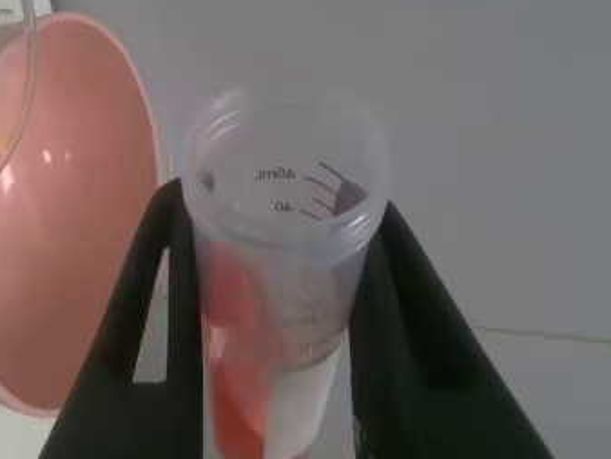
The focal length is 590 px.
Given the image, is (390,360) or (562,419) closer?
(390,360)

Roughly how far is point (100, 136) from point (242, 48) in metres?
0.095

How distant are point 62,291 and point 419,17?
0.708ft

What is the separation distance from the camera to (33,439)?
30.9 centimetres

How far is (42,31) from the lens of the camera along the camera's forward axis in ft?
0.628

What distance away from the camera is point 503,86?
0.313m

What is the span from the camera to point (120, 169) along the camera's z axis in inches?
10.69

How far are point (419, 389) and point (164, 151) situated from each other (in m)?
0.304

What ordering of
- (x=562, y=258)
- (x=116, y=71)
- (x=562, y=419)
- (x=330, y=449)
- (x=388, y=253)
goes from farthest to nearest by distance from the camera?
(x=330, y=449) → (x=562, y=419) → (x=562, y=258) → (x=116, y=71) → (x=388, y=253)

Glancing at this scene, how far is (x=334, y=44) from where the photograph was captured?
1.004 feet

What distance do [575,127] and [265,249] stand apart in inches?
10.71

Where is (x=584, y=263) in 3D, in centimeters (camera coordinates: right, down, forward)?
(16.4, 2.0, 37.6)

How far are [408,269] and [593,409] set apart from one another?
1.380 feet

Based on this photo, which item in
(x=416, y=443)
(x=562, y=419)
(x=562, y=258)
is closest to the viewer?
(x=416, y=443)

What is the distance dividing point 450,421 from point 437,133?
272mm

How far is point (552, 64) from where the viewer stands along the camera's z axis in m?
0.303

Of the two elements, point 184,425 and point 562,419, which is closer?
point 184,425

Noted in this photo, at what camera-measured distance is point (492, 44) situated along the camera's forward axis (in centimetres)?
30.0

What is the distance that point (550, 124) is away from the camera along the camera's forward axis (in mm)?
323

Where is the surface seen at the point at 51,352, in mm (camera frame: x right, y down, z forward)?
(-108, 53, 238)

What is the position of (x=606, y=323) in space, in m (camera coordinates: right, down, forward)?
(0.189, 0.060, 0.403)

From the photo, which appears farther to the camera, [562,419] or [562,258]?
[562,419]

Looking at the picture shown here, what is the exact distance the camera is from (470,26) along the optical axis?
0.295 m
